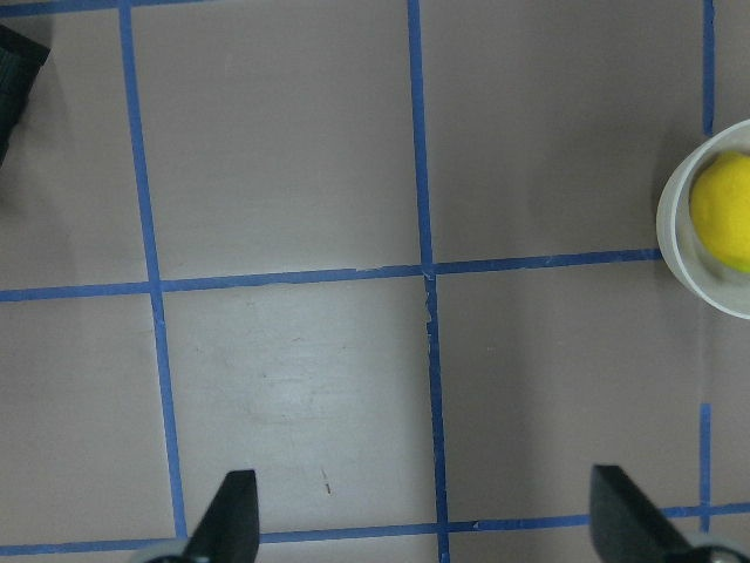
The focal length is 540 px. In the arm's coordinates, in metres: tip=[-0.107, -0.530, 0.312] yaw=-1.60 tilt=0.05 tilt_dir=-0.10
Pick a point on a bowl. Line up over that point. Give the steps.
Bowl: at (722, 286)
Spot straight below the gripper: (394, 324)
Gap right in the picture ≈ 0.279 m
Gap up in the picture ≈ 0.028 m
Picture right, in the arm's axes = (cos(yaw), sin(yaw)) = (cos(-1.60), sin(-1.60)) = (-0.029, -1.000)
Picture up, in the arm's axes = (-sin(yaw), cos(yaw)) = (1.000, -0.029)
Move = gap right · picture right + gap up · picture up = 0.279 · (-0.029, -1.000) + 0.028 · (1.000, -0.029) = (0.020, -0.280) m
Goal = tip + move = (-0.107, -0.530) + (0.020, -0.280) = (-0.087, -0.810) m
Length of the move = √(0.020² + (-0.280)²) = 0.281 m
Already lined up (within 0.02 m)? 0.281 ≥ 0.02, so no
